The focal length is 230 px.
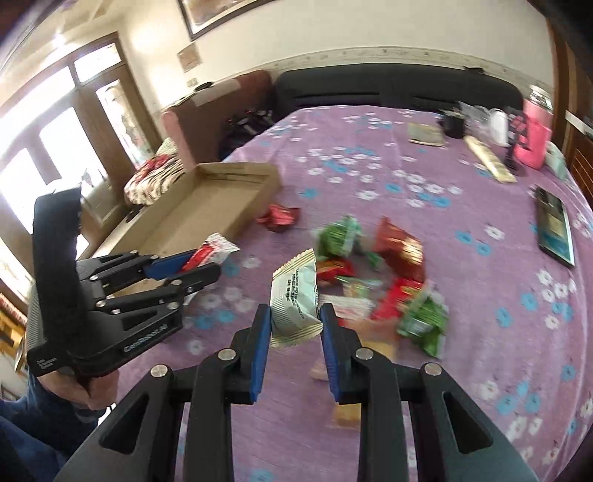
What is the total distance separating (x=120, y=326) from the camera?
10.0 centimetres

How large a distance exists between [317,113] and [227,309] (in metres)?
0.62

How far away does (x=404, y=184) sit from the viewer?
11.93 inches

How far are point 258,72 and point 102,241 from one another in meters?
2.68

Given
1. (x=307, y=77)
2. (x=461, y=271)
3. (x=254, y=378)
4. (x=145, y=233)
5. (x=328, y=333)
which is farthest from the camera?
(x=307, y=77)

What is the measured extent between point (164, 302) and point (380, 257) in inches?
7.62

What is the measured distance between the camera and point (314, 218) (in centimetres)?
29.7

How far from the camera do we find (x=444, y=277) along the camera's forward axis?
197 millimetres

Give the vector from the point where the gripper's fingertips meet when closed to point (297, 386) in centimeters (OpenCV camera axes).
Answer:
(0.0, 7.6, 3.6)

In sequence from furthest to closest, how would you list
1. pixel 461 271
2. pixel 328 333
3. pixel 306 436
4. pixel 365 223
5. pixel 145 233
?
pixel 145 233 > pixel 365 223 > pixel 461 271 > pixel 306 436 > pixel 328 333

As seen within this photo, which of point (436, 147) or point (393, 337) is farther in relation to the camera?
point (436, 147)

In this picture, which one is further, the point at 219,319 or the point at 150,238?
the point at 150,238

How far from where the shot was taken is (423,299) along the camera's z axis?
15.0cm

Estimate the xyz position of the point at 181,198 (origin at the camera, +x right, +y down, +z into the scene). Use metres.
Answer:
(-0.230, -0.105, 0.410)

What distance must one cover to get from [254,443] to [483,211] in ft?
1.24

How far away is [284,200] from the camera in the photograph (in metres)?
0.34

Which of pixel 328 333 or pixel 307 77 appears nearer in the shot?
pixel 328 333

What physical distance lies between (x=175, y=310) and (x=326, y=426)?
5.54 inches

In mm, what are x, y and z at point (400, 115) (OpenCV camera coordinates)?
(285, -369, 495)

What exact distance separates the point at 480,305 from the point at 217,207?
38.9 centimetres

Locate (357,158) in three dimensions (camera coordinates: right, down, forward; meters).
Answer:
(0.110, -0.164, 0.374)

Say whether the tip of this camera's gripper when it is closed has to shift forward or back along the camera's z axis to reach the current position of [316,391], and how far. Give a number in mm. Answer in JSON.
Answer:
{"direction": "forward", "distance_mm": 30}

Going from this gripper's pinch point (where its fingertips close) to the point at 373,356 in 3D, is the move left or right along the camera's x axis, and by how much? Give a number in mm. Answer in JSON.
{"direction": "right", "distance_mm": 28}

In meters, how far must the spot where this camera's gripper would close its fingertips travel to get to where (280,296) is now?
0.02

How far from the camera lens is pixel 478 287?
177 millimetres

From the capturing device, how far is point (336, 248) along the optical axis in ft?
0.70

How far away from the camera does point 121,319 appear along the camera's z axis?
105 millimetres
